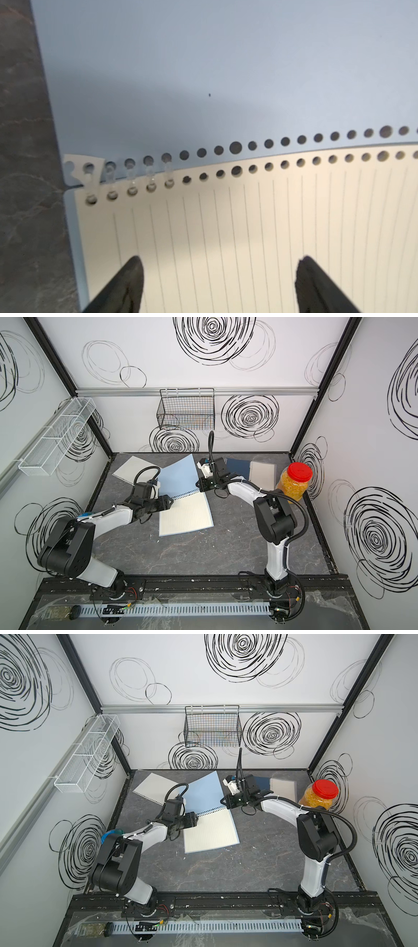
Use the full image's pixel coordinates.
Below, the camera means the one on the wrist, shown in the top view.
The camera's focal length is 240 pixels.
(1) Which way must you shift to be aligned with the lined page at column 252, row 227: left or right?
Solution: right
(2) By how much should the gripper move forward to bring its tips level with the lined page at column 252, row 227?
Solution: 4.1 centimetres
